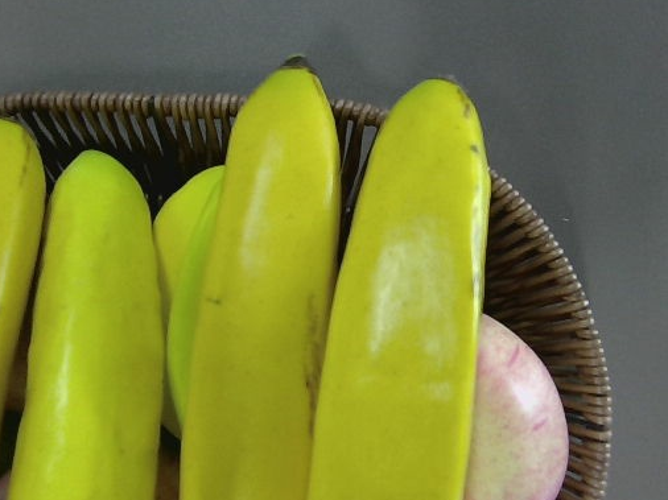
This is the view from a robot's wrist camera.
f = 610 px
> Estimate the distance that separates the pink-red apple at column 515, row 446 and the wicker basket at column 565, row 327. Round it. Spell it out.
Six centimetres.
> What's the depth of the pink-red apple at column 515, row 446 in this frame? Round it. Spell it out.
Seventeen centimetres.
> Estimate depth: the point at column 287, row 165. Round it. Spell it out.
Seventeen centimetres.
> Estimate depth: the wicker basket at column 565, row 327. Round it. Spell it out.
Twenty-two centimetres.
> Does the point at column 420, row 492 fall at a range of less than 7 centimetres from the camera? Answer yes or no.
No.
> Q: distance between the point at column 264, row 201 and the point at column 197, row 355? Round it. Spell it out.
Five centimetres.
